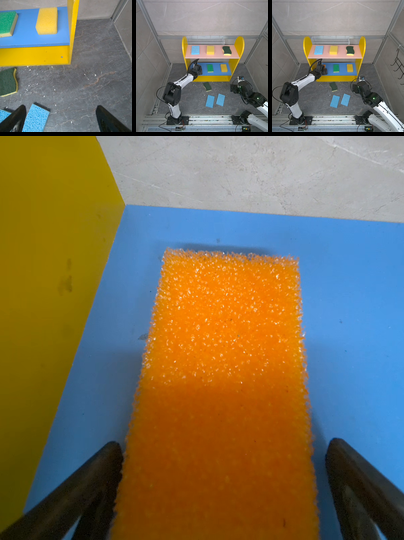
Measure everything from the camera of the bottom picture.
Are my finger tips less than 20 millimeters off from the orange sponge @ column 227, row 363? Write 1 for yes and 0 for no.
0

